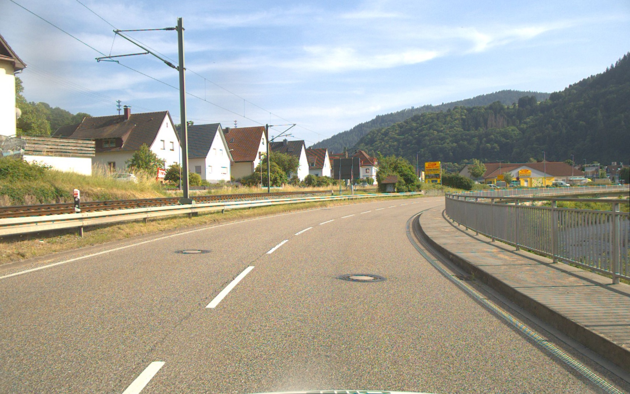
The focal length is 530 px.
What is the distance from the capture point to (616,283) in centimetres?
775

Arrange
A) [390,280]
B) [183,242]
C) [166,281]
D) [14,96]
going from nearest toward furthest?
[166,281] < [390,280] < [183,242] < [14,96]

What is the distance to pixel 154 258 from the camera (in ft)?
37.3

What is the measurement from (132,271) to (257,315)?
4.09 metres

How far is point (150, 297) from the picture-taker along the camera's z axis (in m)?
7.22

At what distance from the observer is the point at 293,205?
3643 cm

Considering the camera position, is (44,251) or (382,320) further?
(44,251)

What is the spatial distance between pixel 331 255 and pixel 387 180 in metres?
60.0

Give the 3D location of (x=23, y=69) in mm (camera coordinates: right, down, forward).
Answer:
(-19923, -7965, 35521)

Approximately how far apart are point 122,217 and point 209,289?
28.5 ft

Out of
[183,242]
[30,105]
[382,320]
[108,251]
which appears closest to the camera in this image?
[382,320]

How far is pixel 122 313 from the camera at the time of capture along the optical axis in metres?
6.27

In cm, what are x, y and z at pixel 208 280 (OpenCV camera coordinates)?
(-184, 136, 871)

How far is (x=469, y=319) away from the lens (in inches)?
251

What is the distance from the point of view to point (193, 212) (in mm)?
22747

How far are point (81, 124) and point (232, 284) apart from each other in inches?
2878

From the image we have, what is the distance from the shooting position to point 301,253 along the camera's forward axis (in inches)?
501

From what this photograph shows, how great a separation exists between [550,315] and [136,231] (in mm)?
12232

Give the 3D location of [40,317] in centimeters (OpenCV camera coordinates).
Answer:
(-321, 134, 607)

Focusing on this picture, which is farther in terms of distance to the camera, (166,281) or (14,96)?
(14,96)

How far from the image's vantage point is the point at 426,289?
839 cm

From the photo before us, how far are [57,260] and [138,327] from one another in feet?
19.3

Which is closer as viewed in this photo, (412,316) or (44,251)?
(412,316)
